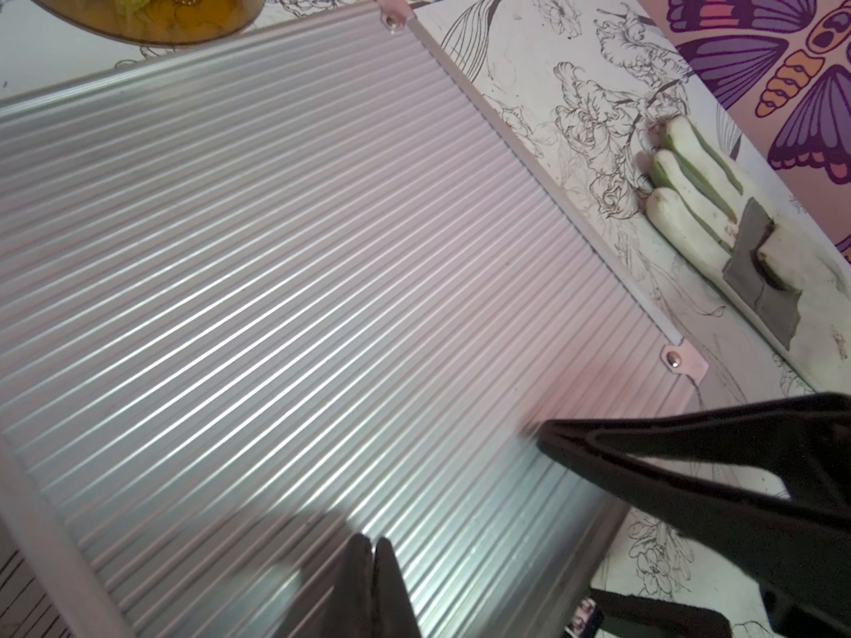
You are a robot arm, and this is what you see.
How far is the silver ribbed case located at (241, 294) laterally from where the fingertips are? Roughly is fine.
Roughly 4cm to the left for the silver ribbed case located at (241, 294).
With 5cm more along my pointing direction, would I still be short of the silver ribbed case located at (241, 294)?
no
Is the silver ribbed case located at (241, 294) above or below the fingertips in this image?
In the image, the silver ribbed case located at (241, 294) is above the fingertips.
